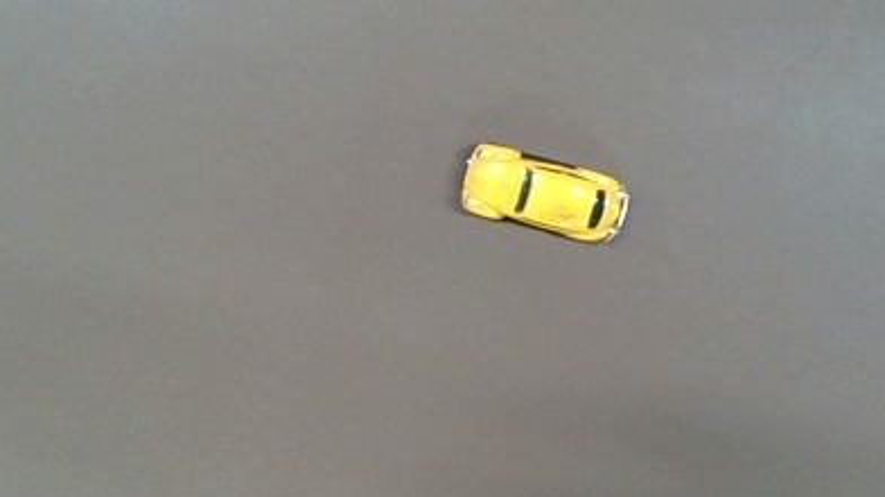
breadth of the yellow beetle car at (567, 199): 1.7 inches
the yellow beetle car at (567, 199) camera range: 22.2 inches
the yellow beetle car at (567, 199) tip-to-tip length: 4.2 inches
